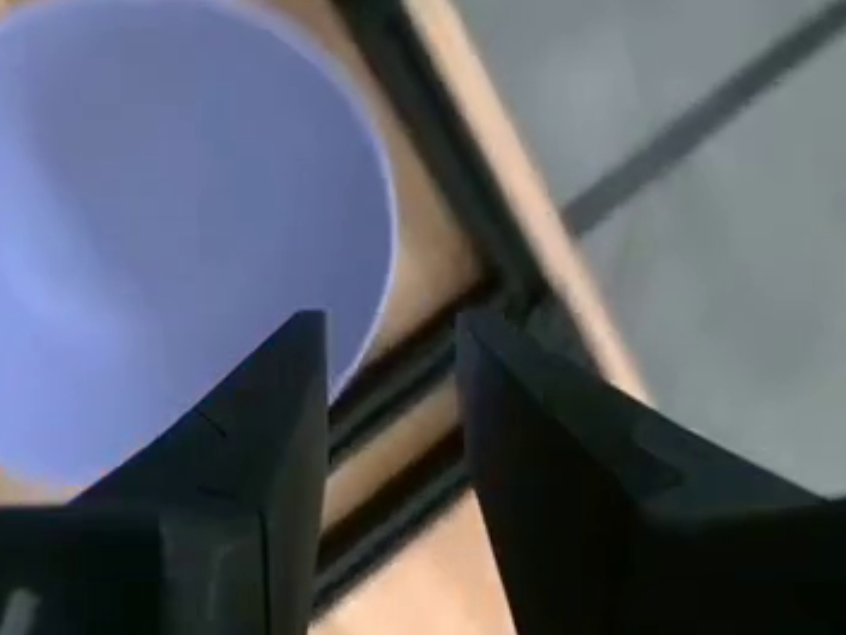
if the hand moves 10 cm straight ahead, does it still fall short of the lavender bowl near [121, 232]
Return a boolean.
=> true
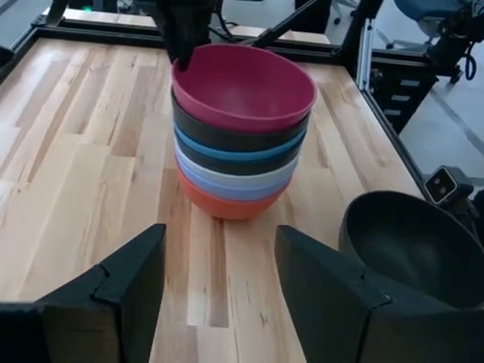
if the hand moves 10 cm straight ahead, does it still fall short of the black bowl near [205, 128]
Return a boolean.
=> true
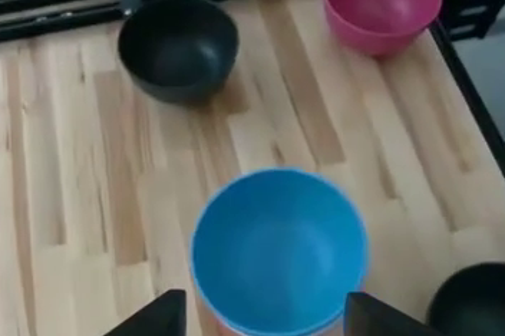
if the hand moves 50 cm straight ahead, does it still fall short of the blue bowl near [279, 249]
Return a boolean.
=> false
